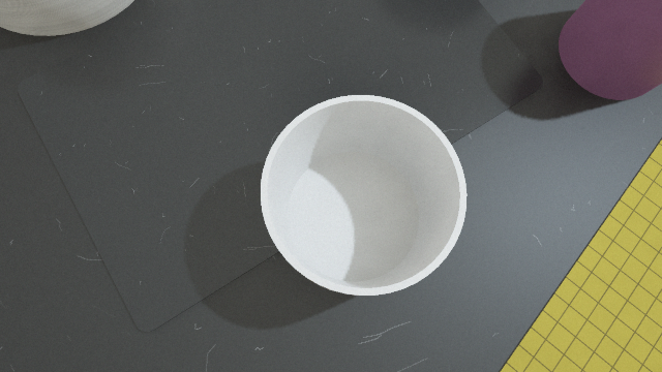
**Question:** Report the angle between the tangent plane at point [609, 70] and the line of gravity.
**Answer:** 0 deg

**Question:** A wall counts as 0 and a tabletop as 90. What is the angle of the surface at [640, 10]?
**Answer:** 0 deg

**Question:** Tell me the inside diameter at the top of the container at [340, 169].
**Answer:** 112 millimetres

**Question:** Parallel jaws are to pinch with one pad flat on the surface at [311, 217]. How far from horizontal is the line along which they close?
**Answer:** 90 deg

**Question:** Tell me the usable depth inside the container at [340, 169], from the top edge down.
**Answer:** 77 millimetres

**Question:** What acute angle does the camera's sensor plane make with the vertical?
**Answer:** 75 deg

